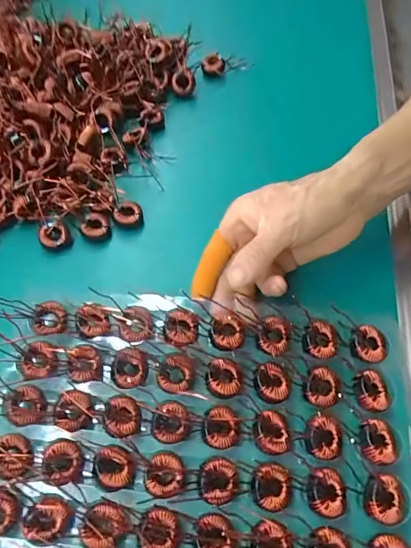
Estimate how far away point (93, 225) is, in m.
0.37
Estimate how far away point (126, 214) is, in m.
0.38
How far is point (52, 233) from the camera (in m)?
0.36
